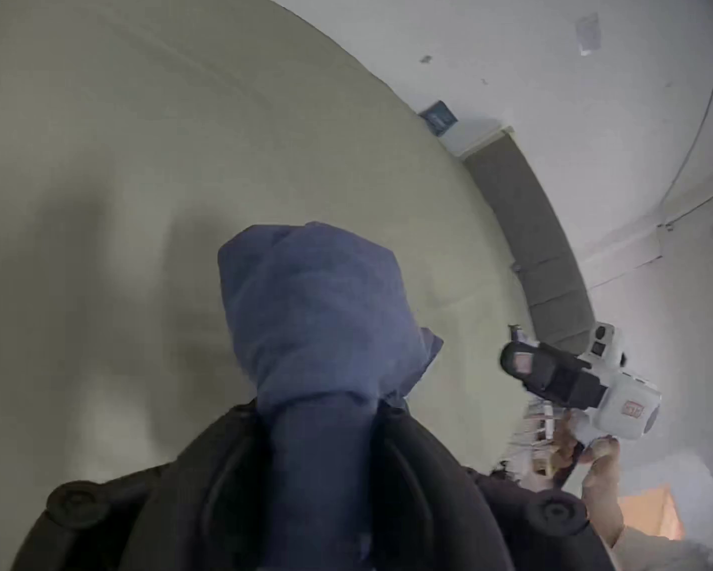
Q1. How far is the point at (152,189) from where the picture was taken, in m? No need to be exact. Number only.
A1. 0.14

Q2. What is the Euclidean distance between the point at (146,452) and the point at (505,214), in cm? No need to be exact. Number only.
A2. 137

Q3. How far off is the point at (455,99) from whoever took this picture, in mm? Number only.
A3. 1031

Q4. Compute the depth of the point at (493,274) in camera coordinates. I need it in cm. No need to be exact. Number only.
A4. 81

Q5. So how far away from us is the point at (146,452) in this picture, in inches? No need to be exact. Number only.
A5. 4

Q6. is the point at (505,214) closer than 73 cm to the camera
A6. No.

